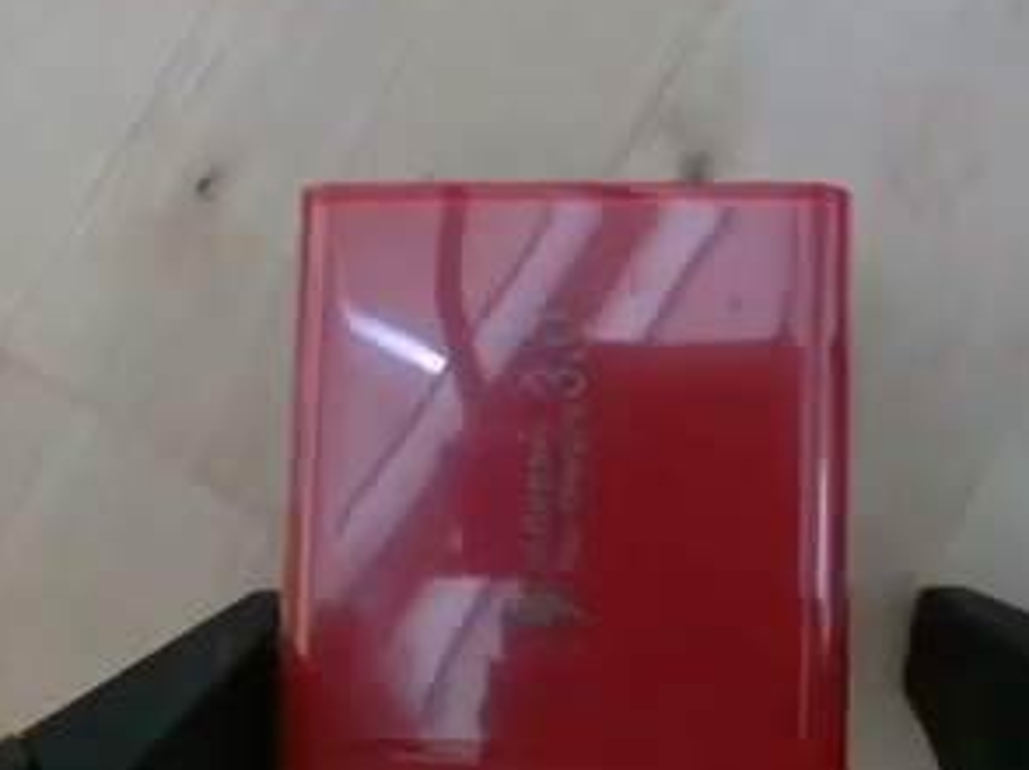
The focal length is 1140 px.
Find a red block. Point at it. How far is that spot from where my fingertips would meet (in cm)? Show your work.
Where the fingertips would meet: pixel (604, 627), depth ≈ 11.0 cm
Red block: pixel (561, 537), depth ≈ 8.5 cm
Forward = object depth − fingertip depth = 8.5 − 11.0 = -2.5 cm
Right of the fingertips ≈ -0.5 cm
Down from the fingertips ≈ -1.1 cm
Straight-line distance = √(forward² + right² + down²) = √((-2.5)² + (-0.5)² + (-1.1)²) = 2.8 cm
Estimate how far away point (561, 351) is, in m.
0.09
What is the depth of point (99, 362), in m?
0.11
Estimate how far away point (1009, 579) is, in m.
0.10
